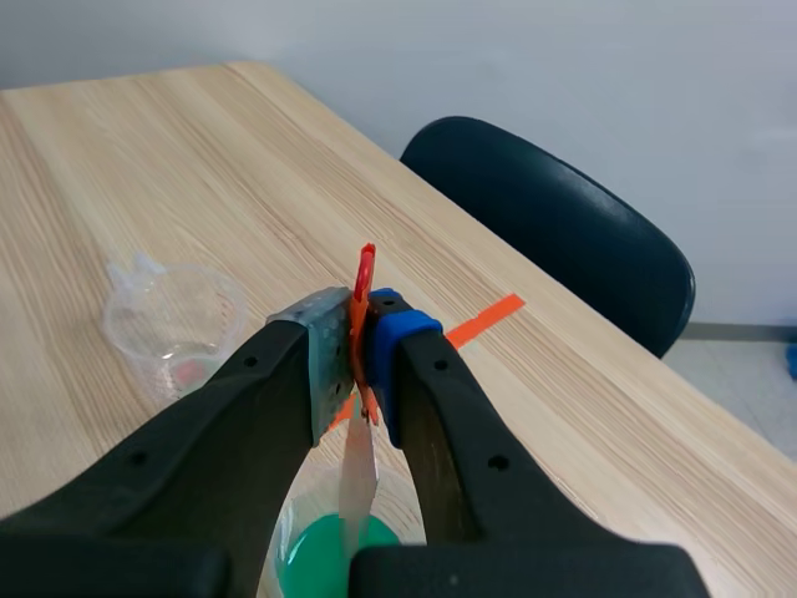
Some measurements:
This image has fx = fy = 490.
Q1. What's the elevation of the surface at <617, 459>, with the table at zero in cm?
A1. 0.0 cm.

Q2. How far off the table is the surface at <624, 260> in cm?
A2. 3.8 cm.

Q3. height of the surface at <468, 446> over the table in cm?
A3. 29.8 cm.

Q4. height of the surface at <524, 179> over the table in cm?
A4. 4.7 cm.

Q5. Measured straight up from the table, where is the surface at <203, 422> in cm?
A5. 29.2 cm.

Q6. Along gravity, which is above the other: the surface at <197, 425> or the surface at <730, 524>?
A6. The surface at <197, 425>.

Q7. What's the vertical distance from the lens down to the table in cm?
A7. 35.9 cm.

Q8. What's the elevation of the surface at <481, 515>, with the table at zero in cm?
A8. 30.3 cm.

